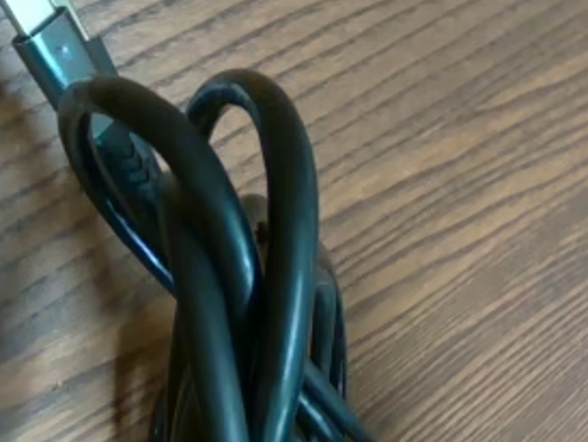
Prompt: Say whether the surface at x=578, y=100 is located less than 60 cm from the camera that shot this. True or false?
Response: true

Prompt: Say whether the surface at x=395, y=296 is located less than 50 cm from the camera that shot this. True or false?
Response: true

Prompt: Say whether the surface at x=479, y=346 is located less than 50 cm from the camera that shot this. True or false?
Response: true

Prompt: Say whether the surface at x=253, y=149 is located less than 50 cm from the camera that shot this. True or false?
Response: true

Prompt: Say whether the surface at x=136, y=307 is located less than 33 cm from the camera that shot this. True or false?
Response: true

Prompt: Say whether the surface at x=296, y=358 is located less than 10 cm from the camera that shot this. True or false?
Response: true

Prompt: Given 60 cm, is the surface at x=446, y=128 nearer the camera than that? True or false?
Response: true

